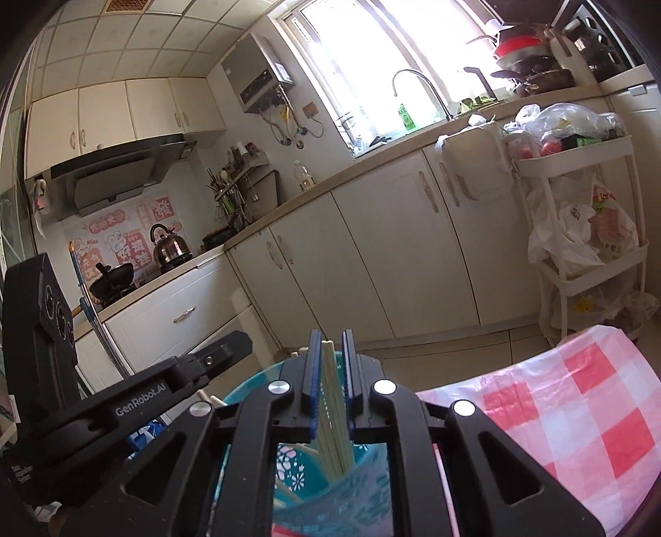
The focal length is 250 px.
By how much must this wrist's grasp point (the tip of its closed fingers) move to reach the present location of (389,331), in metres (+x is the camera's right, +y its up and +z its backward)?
(0.251, -0.203, -0.948)

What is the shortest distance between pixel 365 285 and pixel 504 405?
83.2 cm

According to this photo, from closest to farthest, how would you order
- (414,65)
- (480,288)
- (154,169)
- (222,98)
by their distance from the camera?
1. (480,288)
2. (414,65)
3. (154,169)
4. (222,98)

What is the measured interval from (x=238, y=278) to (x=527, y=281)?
54.80 inches

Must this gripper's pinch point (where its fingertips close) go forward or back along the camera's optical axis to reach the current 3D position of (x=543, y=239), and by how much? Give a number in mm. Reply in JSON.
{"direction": "forward", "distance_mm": 307}

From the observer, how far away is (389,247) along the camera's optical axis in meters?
0.903

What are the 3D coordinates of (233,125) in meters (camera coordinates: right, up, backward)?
(-0.751, 1.149, -1.588)

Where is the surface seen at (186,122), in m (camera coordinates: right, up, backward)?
(-1.038, 1.099, -1.353)

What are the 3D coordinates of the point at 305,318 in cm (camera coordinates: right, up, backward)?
(-13.8, -21.6, -128.9)

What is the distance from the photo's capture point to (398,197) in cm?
80.4

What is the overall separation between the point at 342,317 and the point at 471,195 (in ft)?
2.561

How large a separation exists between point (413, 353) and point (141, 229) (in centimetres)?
185.3

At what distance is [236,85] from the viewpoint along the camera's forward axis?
1259 millimetres

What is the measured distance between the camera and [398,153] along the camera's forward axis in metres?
0.733

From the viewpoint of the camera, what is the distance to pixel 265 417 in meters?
0.063

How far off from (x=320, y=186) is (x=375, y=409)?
0.936 m

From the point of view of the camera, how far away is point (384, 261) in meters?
0.938

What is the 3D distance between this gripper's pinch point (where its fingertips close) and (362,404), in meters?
0.056

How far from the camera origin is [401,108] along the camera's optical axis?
111.7 centimetres

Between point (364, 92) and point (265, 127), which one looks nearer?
point (364, 92)

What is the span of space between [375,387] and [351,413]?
13 mm

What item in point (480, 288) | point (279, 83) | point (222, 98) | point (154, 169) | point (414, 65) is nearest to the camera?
point (480, 288)

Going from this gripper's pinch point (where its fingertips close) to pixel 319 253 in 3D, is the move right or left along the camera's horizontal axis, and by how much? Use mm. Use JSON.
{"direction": "left", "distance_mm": 54}

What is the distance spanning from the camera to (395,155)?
74.2 cm

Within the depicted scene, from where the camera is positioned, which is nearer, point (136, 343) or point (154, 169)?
point (136, 343)

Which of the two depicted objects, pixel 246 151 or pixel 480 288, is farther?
pixel 246 151

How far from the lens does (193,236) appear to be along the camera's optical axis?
5.671ft
